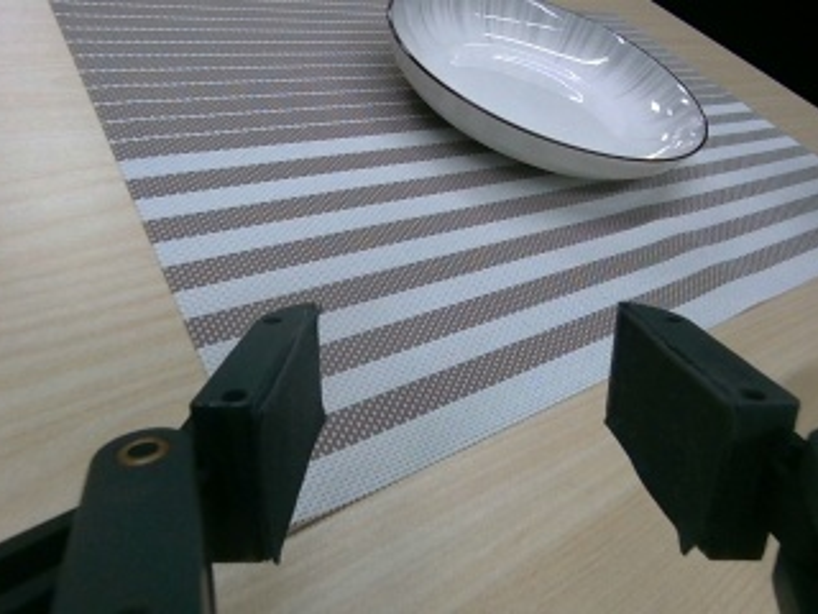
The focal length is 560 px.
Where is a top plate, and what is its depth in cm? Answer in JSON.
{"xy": [543, 83], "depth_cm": 34.2}
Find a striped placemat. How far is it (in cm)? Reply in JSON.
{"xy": [318, 198], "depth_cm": 21.8}
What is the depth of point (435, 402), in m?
0.170
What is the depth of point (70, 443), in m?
0.132
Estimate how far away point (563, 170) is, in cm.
24.9
